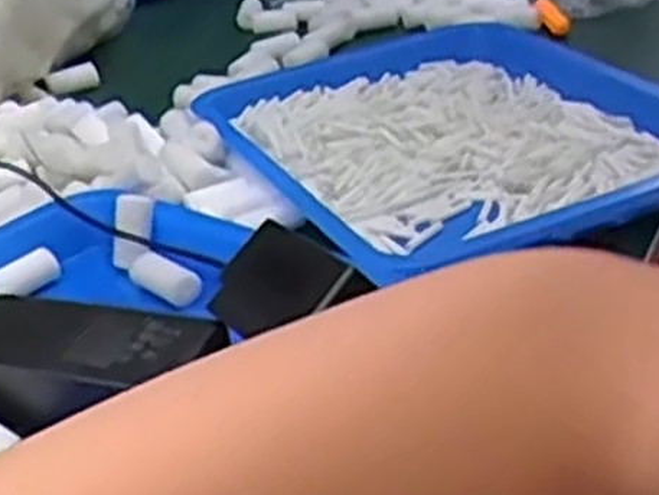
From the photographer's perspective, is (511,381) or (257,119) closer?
(511,381)

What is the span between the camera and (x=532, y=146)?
70.1 cm

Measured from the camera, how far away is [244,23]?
1.020m

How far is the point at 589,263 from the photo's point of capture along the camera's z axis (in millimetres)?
262

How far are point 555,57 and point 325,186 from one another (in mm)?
220

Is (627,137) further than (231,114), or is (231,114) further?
(231,114)

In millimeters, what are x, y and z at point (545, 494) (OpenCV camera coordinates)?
(47, 54, 243)

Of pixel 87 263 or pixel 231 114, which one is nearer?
pixel 87 263

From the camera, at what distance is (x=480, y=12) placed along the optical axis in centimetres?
95.5

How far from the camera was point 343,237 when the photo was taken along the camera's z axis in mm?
594

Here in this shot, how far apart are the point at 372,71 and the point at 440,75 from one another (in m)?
0.061

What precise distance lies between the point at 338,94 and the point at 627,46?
0.325 metres

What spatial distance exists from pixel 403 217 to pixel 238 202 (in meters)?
0.108

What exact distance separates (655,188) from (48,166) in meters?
0.388

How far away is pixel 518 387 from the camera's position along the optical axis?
24.3 cm

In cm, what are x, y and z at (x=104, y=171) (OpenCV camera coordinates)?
(-14.5, -4.9, 73.2)

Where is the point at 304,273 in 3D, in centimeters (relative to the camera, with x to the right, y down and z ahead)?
(-1.0, 1.0, 44.9)

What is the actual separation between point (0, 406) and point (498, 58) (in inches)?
19.22

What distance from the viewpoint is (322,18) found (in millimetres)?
988

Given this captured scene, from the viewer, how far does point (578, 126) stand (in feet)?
2.347

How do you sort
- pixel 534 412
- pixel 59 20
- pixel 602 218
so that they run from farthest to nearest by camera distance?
pixel 59 20, pixel 602 218, pixel 534 412

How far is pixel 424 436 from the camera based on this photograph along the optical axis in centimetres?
24.9

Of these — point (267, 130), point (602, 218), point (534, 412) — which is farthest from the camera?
point (267, 130)
